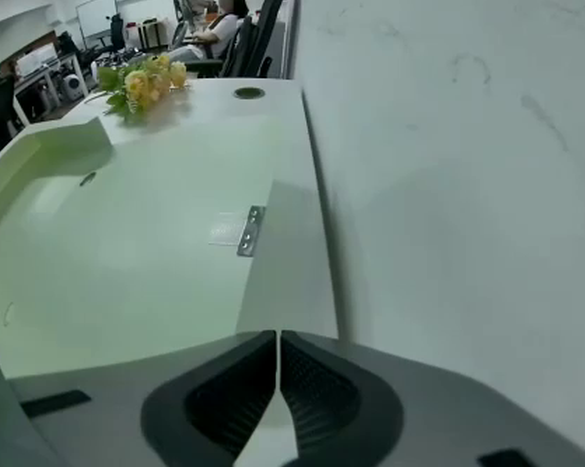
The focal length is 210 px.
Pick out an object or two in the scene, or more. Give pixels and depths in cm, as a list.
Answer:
- metal hinge [249, 231]: 20.4 cm

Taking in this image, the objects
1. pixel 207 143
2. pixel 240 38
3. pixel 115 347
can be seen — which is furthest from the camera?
pixel 240 38

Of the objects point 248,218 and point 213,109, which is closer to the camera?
point 248,218

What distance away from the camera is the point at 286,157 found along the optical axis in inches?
10.90

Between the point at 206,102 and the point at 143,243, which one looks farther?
the point at 206,102

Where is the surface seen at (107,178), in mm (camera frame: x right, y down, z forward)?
(-251, -74, 223)

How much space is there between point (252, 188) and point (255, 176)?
0.020 m

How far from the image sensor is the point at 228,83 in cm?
42.1

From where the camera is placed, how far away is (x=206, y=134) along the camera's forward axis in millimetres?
294

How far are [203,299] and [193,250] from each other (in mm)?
49

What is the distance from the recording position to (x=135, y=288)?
0.517 ft

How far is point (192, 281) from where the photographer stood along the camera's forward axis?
0.557ft

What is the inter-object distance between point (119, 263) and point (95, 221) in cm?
7.4

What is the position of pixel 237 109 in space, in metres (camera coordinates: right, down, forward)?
(-0.101, -0.229, 0.348)

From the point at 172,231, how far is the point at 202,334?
106 mm

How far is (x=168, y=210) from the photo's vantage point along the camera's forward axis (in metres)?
0.207

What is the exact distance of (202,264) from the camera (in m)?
0.179

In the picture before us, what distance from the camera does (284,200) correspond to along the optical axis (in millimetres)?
231
